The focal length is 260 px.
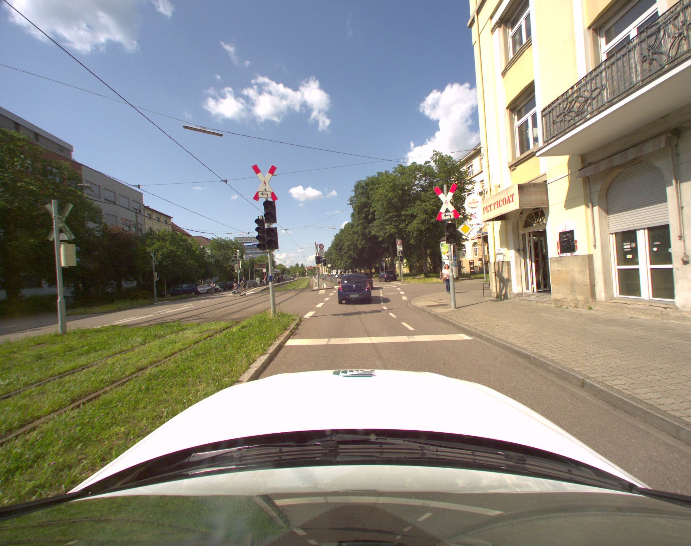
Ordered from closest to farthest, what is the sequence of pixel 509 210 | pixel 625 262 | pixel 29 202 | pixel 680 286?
pixel 680 286 < pixel 625 262 < pixel 509 210 < pixel 29 202

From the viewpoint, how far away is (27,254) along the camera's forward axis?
1708 cm

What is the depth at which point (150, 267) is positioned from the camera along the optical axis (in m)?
28.2

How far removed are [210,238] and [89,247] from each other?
4431 centimetres

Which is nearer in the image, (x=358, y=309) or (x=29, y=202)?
(x=358, y=309)

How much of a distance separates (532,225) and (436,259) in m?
53.2

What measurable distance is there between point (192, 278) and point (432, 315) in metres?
45.7

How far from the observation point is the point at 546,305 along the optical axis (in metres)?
7.95

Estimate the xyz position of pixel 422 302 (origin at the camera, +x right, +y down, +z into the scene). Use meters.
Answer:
(3.29, 1.41, 11.71)

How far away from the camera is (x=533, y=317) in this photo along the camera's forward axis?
21.9ft

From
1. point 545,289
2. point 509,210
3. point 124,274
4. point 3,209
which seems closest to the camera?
point 509,210

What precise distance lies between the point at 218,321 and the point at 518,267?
11288 millimetres

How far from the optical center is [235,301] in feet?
59.6

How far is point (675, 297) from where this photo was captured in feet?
17.2

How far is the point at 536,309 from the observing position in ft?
25.0

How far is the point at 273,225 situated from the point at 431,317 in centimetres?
622

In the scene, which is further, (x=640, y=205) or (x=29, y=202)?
(x=29, y=202)

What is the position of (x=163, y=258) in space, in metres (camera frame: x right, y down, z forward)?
(-20.34, -1.42, 28.15)

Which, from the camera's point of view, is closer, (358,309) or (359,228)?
(358,309)

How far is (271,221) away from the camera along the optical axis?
8.74m

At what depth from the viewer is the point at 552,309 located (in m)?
7.29

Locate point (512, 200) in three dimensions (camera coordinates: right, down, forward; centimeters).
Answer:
(521, -224, 832)

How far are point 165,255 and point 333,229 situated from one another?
20721mm
